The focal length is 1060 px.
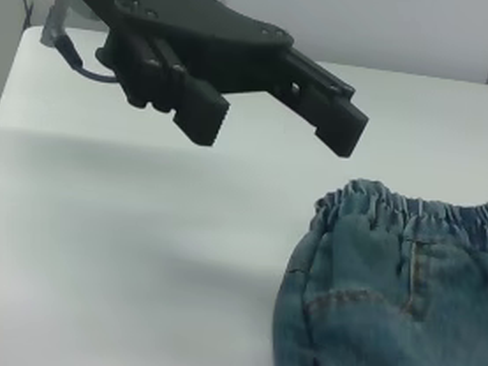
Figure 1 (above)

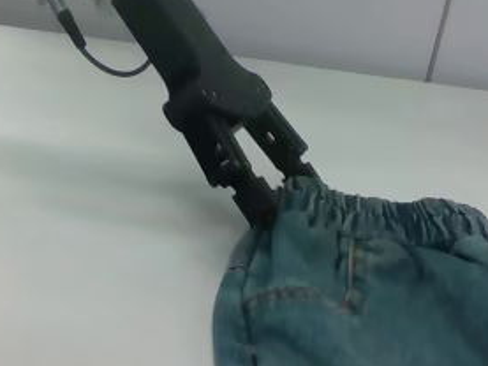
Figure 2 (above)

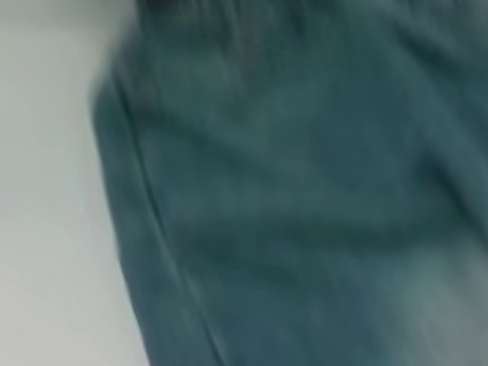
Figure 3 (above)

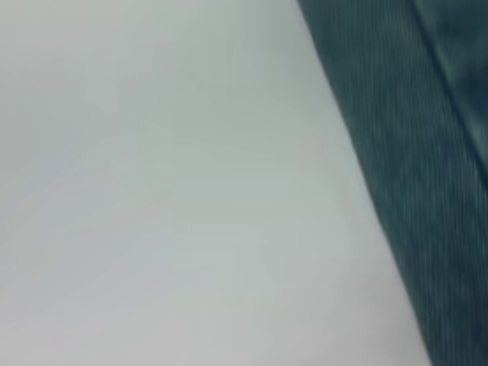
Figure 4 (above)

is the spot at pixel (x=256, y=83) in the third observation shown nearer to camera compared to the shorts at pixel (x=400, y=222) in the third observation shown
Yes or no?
No.
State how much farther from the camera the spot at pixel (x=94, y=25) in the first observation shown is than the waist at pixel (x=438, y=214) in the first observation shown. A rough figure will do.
Approx. 0.27 m.
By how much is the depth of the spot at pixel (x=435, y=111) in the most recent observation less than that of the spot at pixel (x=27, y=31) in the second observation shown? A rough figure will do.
0.62 m.
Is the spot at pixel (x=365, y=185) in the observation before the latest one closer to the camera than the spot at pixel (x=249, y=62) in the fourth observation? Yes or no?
No.
